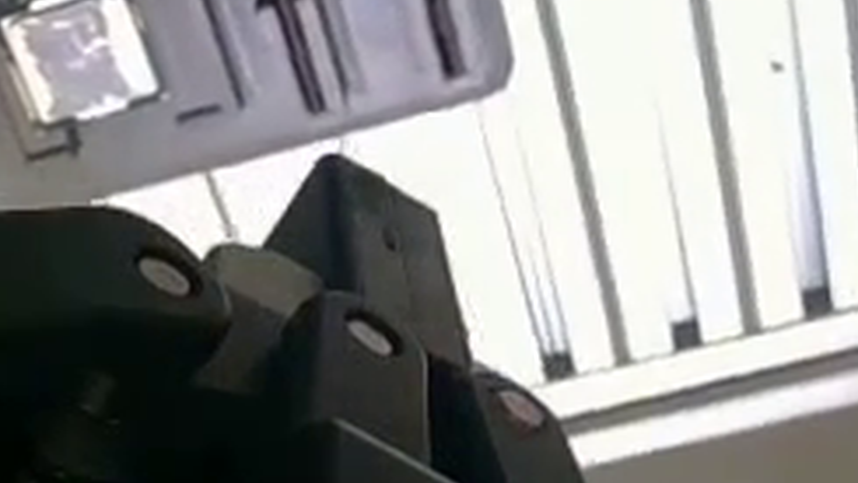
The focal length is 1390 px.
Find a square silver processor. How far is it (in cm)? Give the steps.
Pixel: (78, 50)
Opposite edges: (17, 75), (142, 31)
Apparent span = √((142 − 17)² + (75 − 31)²) = 133 px
True span ≈ 3.5 cm
Depth = focal length × true span / apparent span = 1390 × 3.5 / 133 = 36.6 cm
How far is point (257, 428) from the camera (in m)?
0.11
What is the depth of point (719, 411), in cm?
43.1
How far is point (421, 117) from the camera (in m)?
0.39
